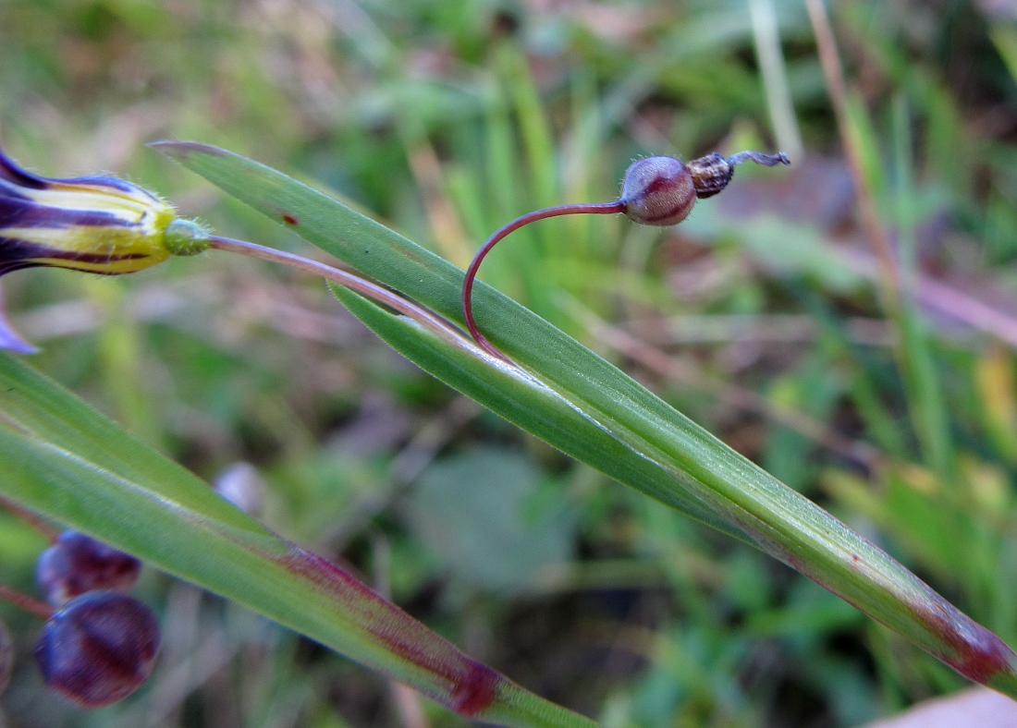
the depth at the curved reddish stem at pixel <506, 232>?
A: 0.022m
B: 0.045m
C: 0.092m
B: 0.045m
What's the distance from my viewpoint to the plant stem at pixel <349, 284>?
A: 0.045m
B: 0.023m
A: 0.045m
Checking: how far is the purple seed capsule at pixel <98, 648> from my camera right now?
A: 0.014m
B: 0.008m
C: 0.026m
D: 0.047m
D: 0.047m
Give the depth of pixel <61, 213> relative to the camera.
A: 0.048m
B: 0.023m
A: 0.048m
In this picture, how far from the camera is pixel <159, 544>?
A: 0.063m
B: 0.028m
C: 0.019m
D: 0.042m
D: 0.042m
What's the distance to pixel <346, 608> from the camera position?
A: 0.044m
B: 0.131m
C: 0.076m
A: 0.044m
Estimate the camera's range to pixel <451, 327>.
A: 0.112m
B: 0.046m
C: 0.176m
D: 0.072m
B: 0.046m
